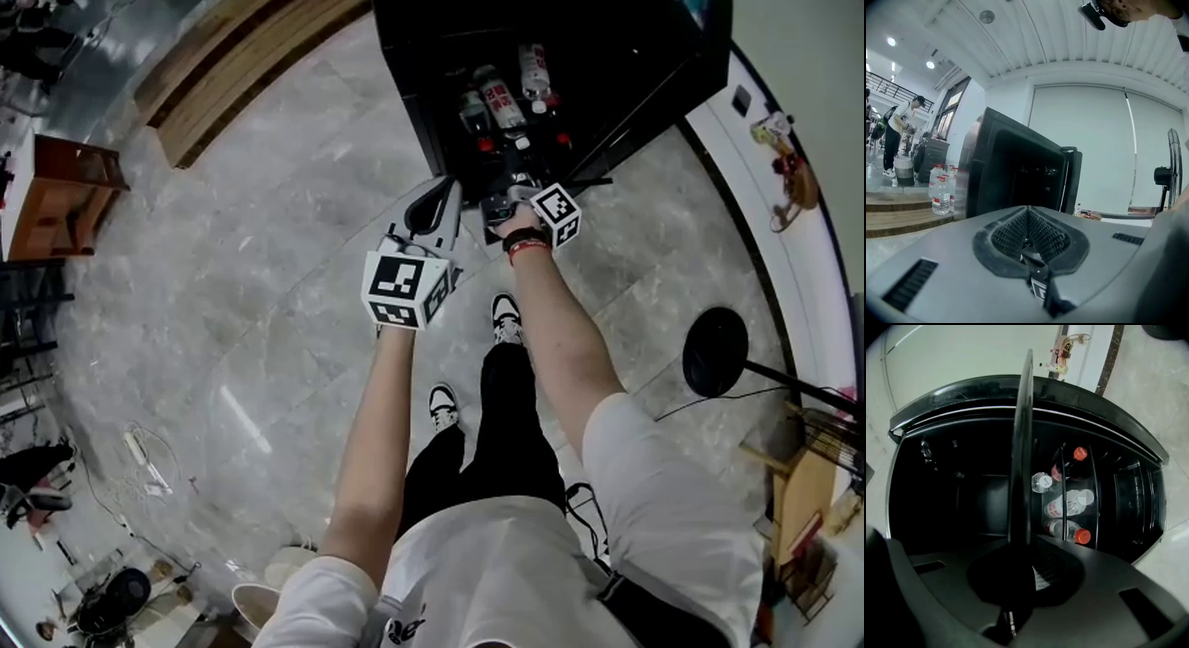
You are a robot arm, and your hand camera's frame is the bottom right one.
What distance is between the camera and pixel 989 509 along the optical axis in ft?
1.363

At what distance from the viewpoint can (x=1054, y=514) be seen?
0.282 m

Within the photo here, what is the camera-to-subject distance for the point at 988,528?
0.402m

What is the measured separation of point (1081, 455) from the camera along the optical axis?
186 mm

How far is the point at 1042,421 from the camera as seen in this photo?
0.519 feet

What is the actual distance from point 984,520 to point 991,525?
41 millimetres

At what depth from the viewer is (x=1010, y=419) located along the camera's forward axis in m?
0.156

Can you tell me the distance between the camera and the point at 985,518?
0.407 meters

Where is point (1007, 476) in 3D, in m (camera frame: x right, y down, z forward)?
(-0.096, -0.049, 0.443)

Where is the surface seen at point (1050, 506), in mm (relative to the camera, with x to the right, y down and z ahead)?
(74, 66, 308)

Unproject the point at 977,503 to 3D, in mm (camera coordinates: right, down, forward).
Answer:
(-233, 80, 412)

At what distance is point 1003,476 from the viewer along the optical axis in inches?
17.32

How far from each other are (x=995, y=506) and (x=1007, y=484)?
114mm

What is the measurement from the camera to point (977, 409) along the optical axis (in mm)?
139
